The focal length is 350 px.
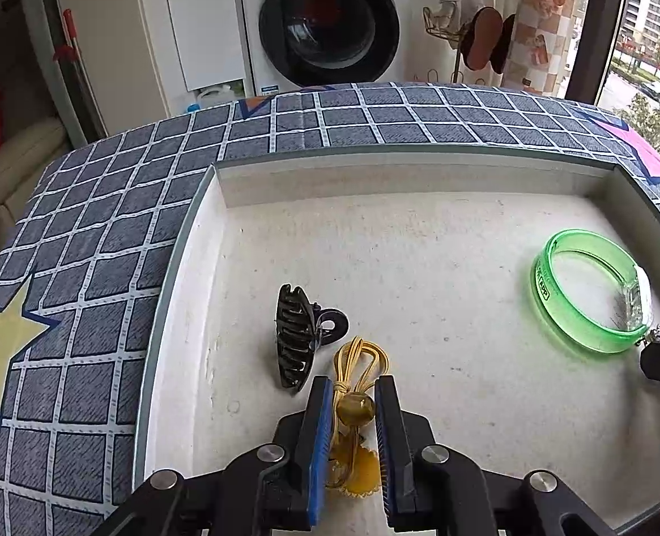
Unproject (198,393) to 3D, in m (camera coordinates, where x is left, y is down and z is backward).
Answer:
(0.058, 0.053, -0.138)

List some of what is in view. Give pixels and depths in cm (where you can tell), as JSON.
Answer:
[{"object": "yellow cord ornament", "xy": [354, 408]}, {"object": "green bangle", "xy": [592, 295]}, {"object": "shallow white tray", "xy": [408, 176], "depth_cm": 20.5}, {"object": "washing machine", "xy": [328, 1], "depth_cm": 89.5}]

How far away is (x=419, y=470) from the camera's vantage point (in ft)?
0.23

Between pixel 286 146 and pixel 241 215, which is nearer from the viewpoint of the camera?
pixel 241 215

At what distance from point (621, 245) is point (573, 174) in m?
0.06

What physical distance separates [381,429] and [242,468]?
0.04 m

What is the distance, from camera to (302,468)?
72 millimetres

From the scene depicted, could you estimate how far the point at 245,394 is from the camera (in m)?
0.14

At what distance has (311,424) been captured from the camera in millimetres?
88

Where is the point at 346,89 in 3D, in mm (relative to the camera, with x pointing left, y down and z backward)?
(-15, -192, -339)

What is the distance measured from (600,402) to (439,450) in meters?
0.11

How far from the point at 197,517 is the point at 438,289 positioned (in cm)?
14.0

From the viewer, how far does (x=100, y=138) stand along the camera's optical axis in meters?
0.85

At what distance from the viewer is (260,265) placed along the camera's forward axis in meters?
0.18

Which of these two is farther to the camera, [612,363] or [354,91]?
[354,91]

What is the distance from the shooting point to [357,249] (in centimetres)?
18.3

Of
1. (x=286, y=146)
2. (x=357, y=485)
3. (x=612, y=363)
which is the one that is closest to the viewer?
(x=357, y=485)

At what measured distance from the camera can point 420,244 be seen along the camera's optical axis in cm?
18.3
